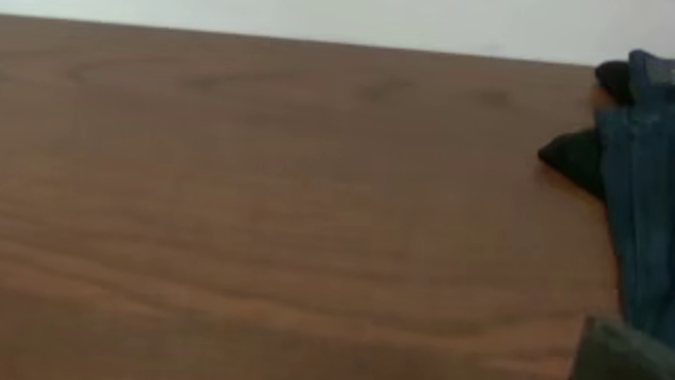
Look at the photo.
**Question:** distance camera the surface at (545, 332)
A: 4.7 inches
B: 14.0 inches
C: 8.1 inches
D: 24.2 inches
**Answer:** B

**Question:** How far back from the lens is the surface at (1, 296)?
A: 7.3 inches
B: 12.9 inches
**Answer:** B

**Question:** what depth is the surface at (197, 81) at
A: 21.2 inches
B: 45.7 inches
C: 4.5 inches
D: 9.8 inches
**Answer:** A

**Question:** Tell me if the surface at (526, 3) is nearer to the camera than 30 inches.
A: No
B: Yes
**Answer:** B

